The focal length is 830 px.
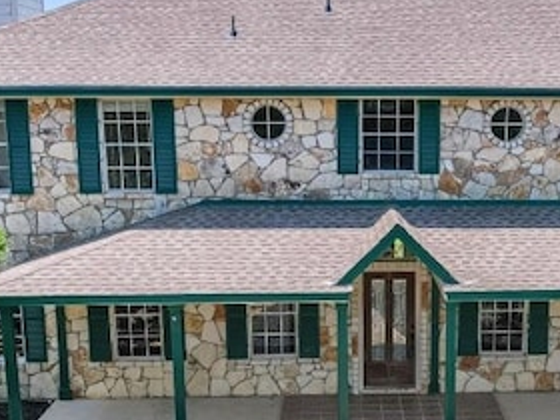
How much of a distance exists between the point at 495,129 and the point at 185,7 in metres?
6.49

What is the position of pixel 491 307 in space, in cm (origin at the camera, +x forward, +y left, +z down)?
(1400, -365, 167)

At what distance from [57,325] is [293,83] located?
5.77m

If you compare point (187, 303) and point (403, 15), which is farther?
point (403, 15)

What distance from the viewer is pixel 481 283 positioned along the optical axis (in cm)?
1182

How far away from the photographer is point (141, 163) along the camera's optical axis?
14.8 m

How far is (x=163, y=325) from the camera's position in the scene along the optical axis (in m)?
14.7

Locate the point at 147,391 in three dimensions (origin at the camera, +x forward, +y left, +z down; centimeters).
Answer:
(1490, 228, 318)

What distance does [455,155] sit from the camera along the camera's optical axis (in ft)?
46.3

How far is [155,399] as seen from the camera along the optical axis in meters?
14.8

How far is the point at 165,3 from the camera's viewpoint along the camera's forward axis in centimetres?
1687

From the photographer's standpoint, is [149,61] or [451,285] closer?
[451,285]

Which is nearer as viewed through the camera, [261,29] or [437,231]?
[437,231]

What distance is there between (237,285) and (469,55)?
595 cm

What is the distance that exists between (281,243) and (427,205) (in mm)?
2727

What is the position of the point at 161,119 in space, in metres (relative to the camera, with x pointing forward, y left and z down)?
(14.55, 1.92, -1.49)

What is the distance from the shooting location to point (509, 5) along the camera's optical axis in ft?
53.5

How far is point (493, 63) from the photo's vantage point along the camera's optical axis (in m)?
14.3

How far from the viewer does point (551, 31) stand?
1523 cm

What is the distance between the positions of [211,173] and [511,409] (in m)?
6.48

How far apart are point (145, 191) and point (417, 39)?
218 inches
